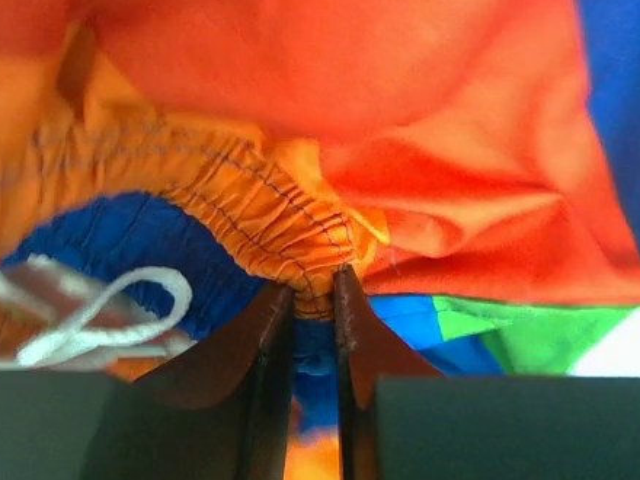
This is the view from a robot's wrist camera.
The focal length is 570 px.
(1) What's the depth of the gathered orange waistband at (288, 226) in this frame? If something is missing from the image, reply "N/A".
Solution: 5.3 in
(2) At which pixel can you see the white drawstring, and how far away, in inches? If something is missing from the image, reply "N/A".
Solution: (92, 313), 5.1 in
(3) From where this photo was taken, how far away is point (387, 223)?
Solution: 5.6 in
